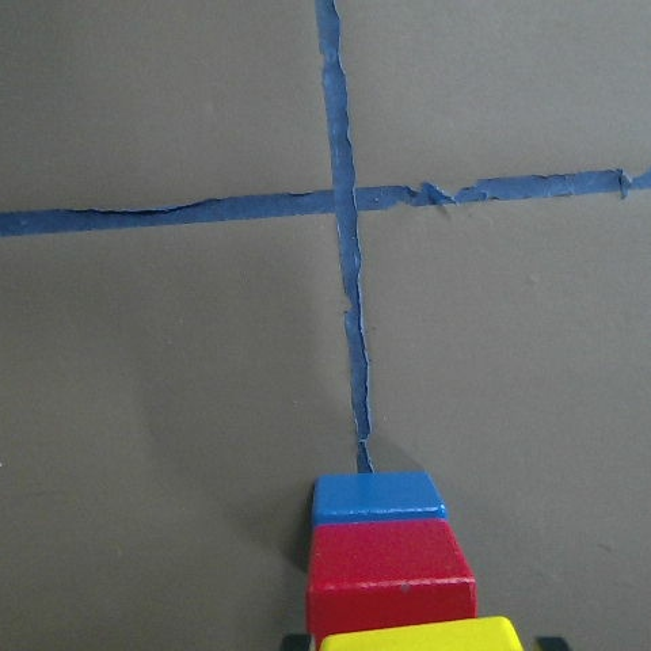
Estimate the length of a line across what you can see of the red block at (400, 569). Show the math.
Actual size ≈ 5.1 cm
Edge pixels: (307, 588), (464, 557)
Size in the image = √((464 - 307)² + (588 - 557)²) = 160 px
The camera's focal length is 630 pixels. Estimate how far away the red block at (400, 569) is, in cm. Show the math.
Depth = focal length × actual size / size in the image = 630 × 5.1 / 160 = 20.1 cm
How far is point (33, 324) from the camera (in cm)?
26.6
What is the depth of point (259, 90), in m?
0.27
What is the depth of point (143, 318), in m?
0.27
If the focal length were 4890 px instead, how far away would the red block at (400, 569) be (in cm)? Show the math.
Depth = focal length × actual size / size in the image = 4890 × 5.1 / 160 = 155.9 cm
